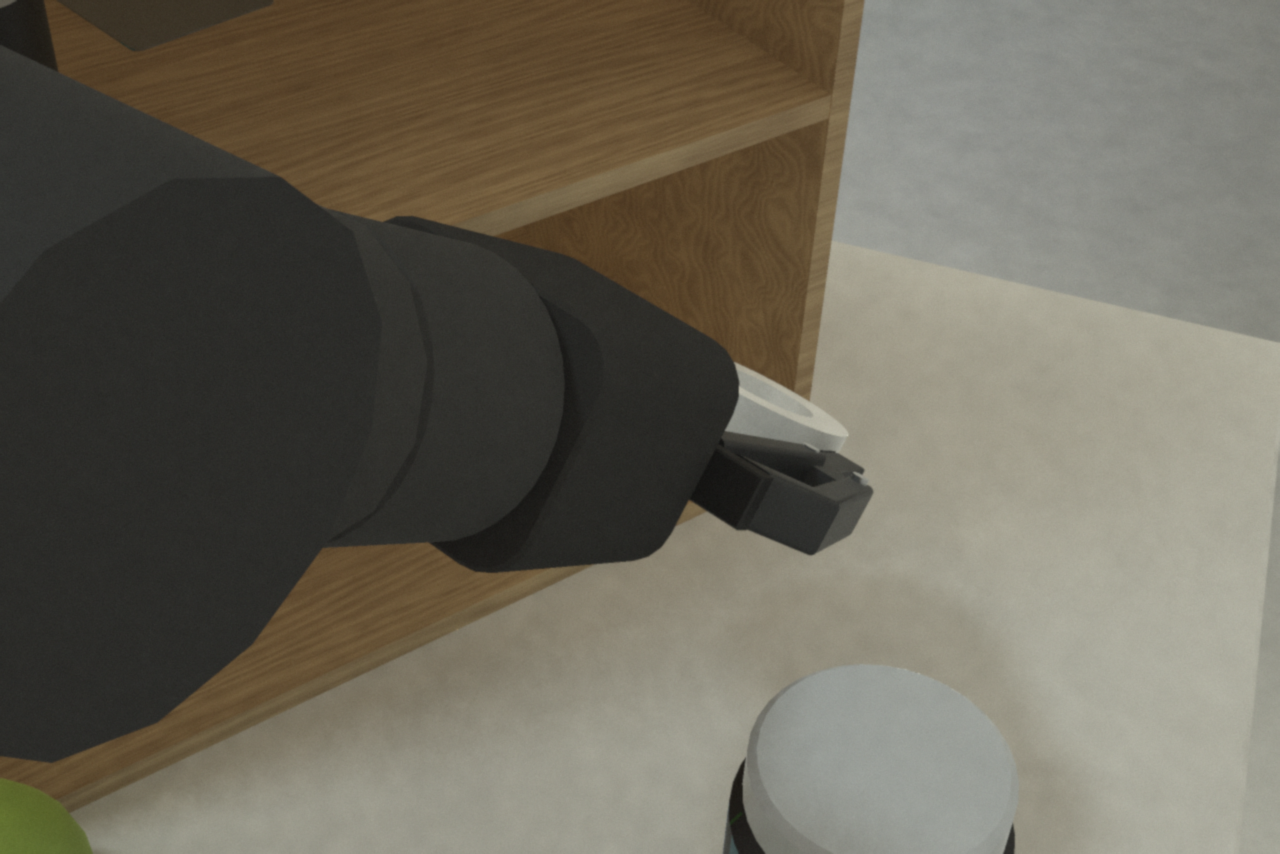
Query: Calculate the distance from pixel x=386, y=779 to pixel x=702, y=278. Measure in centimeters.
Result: 22.3
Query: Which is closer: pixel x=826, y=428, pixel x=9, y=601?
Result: pixel x=9, y=601
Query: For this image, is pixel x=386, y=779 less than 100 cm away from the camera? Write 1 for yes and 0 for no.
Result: 1
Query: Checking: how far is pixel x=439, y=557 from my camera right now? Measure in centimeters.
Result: 58.0
